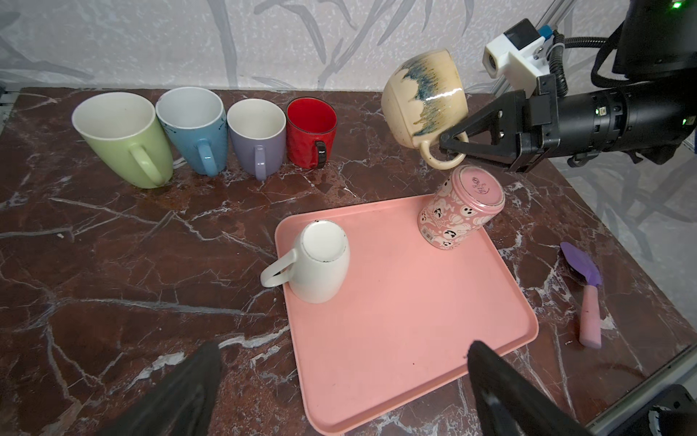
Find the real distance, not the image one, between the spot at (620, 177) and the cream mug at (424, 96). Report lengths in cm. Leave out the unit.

65.6

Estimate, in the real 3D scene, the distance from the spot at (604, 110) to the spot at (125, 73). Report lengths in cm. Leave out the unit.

73.3

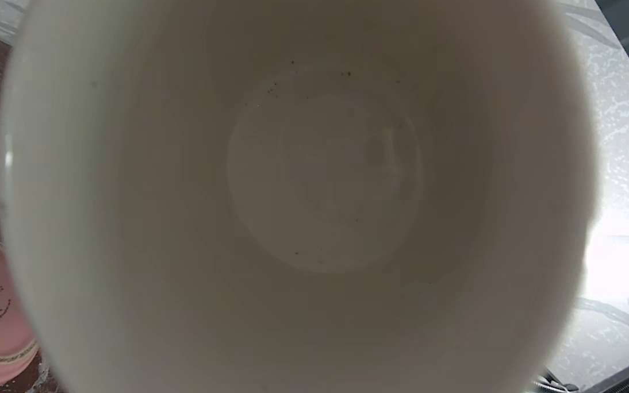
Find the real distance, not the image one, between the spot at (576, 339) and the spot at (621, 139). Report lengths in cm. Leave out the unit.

34.6

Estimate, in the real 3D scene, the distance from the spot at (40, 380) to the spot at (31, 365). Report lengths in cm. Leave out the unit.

1.7

